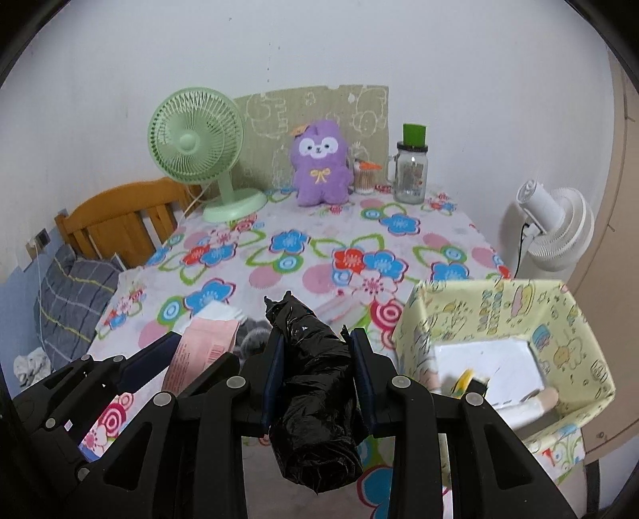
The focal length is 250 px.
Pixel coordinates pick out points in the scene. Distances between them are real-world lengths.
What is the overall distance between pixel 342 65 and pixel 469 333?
62.5cm

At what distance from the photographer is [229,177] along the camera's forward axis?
0.540 m

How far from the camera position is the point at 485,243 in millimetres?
393

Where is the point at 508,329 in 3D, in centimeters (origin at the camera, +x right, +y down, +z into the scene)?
(21.2, 6.1, 20.8)

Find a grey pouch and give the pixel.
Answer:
(252,340)

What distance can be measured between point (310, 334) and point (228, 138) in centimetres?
43.8

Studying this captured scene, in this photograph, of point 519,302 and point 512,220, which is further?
point 512,220

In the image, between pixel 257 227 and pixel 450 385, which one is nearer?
pixel 450 385

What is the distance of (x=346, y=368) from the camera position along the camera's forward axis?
9.6cm

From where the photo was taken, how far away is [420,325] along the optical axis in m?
0.162

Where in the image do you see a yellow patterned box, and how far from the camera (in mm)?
(499, 315), 199 mm

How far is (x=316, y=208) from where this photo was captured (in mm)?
544

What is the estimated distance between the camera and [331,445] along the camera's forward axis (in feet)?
0.214

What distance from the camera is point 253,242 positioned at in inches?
17.81

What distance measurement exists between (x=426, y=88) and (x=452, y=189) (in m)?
0.311

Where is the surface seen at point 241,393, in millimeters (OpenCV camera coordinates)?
(-25, 39, 72)

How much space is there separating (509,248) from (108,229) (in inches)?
62.66

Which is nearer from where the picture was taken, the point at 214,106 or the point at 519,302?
the point at 519,302

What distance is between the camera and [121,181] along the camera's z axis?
2.067ft
